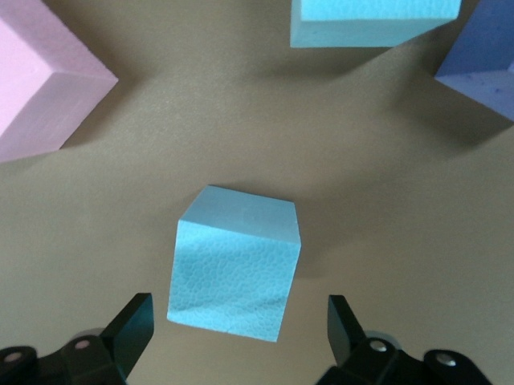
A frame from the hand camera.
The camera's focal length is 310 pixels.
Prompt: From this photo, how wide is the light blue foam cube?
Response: 2.3 in.

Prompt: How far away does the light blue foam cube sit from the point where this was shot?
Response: 6.0 in.

